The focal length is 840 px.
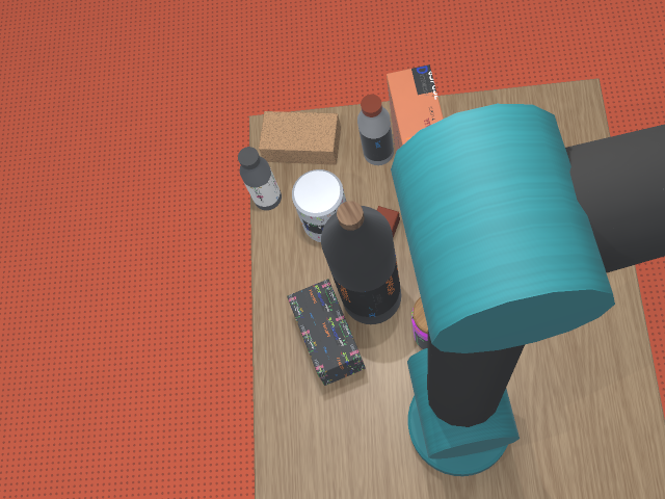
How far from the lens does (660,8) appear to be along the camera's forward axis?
2.04 m

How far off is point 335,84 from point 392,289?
106.0 centimetres

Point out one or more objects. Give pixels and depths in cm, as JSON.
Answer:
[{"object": "bottle", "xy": [259, 179], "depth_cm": 121.2}, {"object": "can", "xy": [317, 200], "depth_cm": 118.2}]

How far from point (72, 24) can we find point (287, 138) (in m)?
1.22

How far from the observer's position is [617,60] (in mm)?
2003

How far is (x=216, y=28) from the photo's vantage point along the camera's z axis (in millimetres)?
2182

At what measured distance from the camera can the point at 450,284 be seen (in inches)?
17.99

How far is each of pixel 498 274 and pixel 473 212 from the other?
3.9 centimetres

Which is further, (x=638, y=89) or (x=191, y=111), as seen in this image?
(x=191, y=111)

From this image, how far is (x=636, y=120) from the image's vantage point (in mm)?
1942

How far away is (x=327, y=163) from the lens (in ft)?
4.33

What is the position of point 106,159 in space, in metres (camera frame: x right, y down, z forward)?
(-0.563, -0.224, 2.082)

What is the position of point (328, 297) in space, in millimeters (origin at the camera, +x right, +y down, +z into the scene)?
(-5, 67, 1167)

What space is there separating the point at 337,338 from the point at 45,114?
133.9cm

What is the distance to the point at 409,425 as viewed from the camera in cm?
113.0

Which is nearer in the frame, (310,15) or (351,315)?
(351,315)

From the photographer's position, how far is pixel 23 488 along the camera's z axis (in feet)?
5.95

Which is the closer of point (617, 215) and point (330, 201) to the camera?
point (617, 215)
